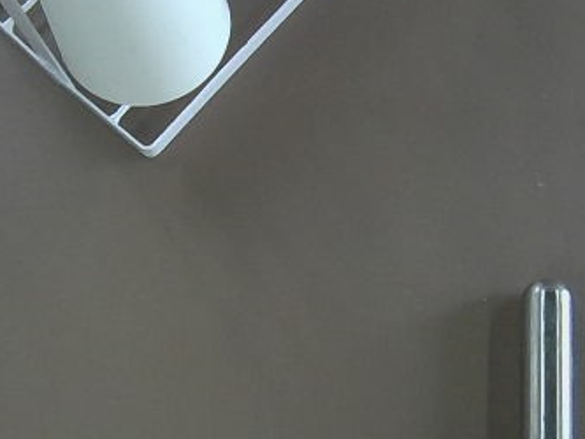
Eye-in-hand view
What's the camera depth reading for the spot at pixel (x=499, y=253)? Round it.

~42 cm

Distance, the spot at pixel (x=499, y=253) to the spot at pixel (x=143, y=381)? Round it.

~19 cm

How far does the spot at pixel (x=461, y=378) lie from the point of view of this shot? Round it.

~41 cm

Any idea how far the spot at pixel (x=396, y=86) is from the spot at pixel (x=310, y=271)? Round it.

~11 cm

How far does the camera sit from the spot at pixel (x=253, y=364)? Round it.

~41 cm

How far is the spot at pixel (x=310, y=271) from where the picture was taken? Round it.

~42 cm

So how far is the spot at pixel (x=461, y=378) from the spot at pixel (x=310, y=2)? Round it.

~22 cm

